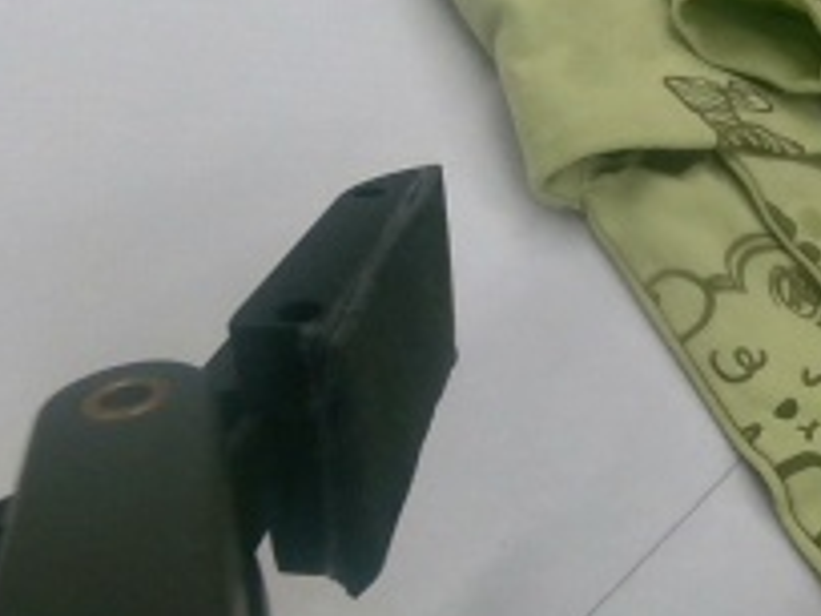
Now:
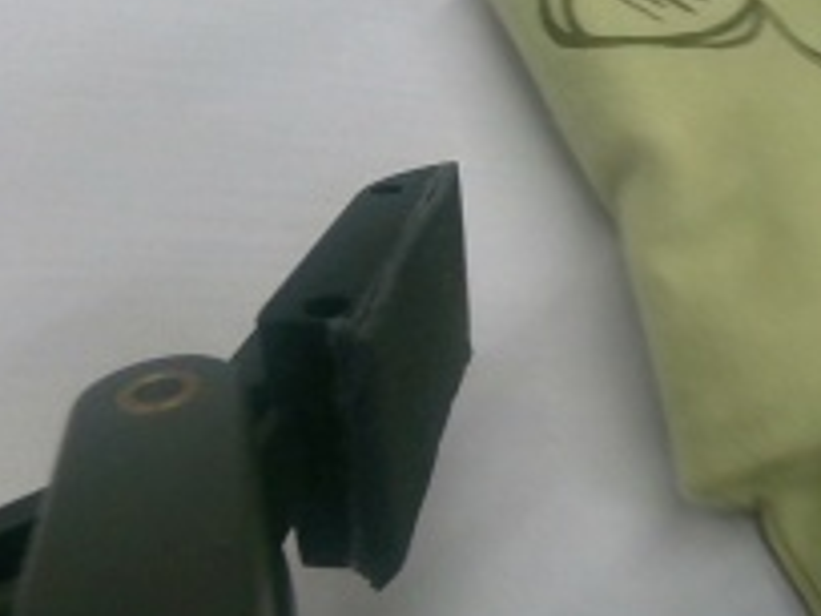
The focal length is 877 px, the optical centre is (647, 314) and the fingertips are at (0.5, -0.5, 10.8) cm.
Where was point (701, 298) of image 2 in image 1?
[539, 80]
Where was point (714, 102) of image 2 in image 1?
out of view
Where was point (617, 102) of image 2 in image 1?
out of view
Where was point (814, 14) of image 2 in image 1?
out of view
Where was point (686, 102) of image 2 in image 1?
out of view
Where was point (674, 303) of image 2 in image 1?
[522, 84]
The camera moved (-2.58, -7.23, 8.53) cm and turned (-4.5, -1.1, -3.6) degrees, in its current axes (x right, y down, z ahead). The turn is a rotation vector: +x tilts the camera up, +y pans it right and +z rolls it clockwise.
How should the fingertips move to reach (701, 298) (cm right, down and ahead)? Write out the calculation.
Same point in image 1: (539, 80)
Lens distortion: small
Corrected for the turn = (539, 80) rotated by (4.5, 1.1, 3.6) degrees = (571, -1)
Disparity in y = -1 - 298 = -299 px
Pixels from centre = -1 - 314 = -315 px
Depth = (focal length * move down - pixels from centre * move ahead) / disparity = (877 * (-7.23) - (-315) * 8.53) / (-299) = (-6340.71 - (-2686.95)) / (-299) = -3653.76 / (-299) = 12.2 cm
Right of the camera = (x - centre x) * depth / focal length = (701 - 647) * 12.2 / 877 = 0.8 cm
Down from the camera = (y - centre y) * depth / focal length = (298 - 314) * 12.2 / 877 = -0.2 cm
From the fingertips = (right, down, depth) - fingertips = (0.8, -0.2, 12.2) - (0.5, -0.5, 10.8) = (0.3, 0.3, 1.4) cm
Is that point where the fingertips would close? maybe
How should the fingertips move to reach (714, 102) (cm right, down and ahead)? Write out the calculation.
Same point in image 1: out of view, so can't triangulate
Depth ~ 13.6 cm
Right of the camera = (x - centre x) * depth / focal length = (714 - 647) * 13.6 / 877 = 1.0 cm
Down from the camera = (y - centre y) * depth / focal length = (102 - 314) * 13.6 / 877 = -3.3 cm
From the fingertips = (right, down, depth) - fingertips = (1.0, -3.3, 13.6) - (0.5, -0.5, 10.8) = (0.5, -2.8, 2.8) cm
Is that point where the fingertips would close? no
